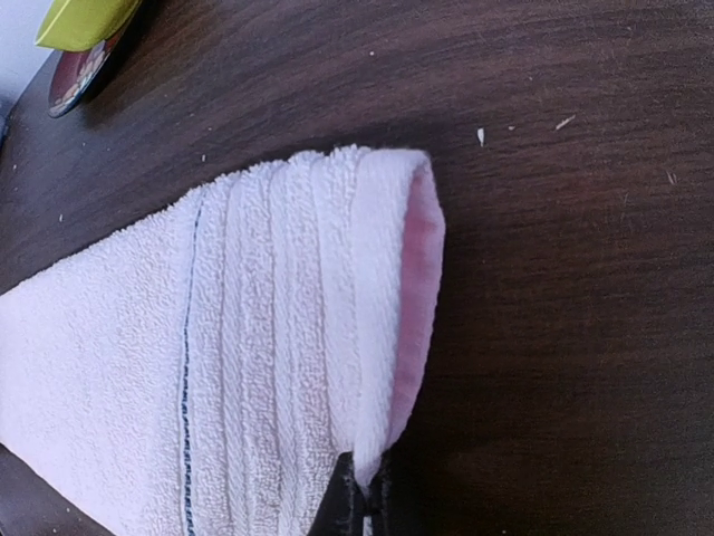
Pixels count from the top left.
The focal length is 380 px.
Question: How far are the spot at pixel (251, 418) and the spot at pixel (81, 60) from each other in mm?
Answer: 324 mm

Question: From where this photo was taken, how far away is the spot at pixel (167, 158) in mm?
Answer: 151 mm

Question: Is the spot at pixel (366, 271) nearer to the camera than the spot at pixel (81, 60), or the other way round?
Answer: the spot at pixel (366, 271)

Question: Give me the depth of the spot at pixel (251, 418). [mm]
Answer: 101 mm

